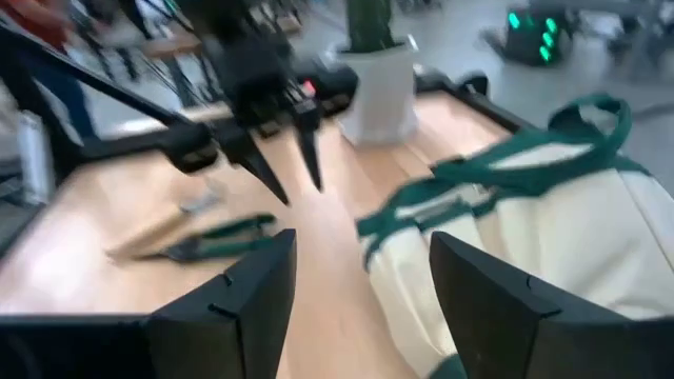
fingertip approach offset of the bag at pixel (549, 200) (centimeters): 10.3
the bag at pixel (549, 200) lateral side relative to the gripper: right
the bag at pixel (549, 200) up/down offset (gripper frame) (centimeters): down by 2.8
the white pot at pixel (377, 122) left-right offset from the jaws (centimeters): right by 5.2
